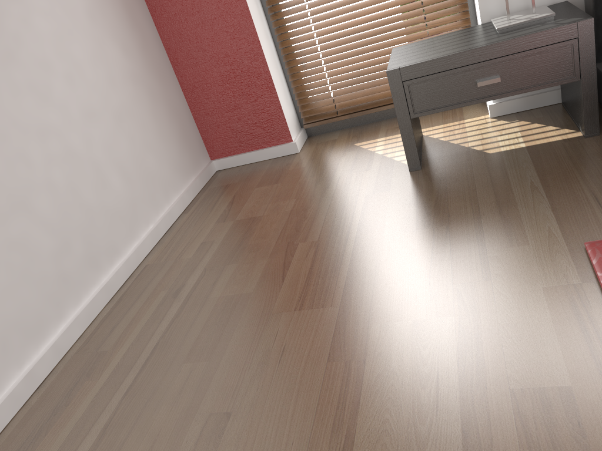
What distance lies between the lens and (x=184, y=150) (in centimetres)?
268

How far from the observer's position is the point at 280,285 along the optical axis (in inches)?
66.5

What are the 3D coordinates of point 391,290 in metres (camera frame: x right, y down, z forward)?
(0.26, 0.19, 1.48)

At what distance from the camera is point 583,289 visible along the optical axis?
1.26 m

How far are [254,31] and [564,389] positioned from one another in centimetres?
209

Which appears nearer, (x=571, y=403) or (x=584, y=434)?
(x=584, y=434)

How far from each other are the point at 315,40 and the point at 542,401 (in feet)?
6.98

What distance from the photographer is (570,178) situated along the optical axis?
1.72 meters

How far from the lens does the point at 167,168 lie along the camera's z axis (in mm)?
2510

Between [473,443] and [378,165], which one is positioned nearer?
[473,443]

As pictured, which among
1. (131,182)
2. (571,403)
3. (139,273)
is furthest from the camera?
(131,182)

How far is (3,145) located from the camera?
64.9 inches

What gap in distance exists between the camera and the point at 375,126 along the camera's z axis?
2.77 m

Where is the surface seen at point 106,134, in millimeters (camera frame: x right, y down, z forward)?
(-792, -373, 2126)

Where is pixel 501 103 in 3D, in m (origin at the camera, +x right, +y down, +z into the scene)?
(0.90, -0.55, 2.34)

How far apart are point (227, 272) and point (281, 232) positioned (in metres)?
0.28

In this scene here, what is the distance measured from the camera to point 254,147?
2838 mm

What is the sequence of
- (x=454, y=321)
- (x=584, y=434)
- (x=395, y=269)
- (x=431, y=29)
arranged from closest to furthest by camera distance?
(x=584, y=434) < (x=454, y=321) < (x=395, y=269) < (x=431, y=29)

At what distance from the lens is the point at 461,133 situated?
234 centimetres

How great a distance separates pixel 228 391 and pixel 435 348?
53 cm

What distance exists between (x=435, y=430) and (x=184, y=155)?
2.00 meters

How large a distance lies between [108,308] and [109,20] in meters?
1.25

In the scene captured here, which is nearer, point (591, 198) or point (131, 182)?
point (591, 198)
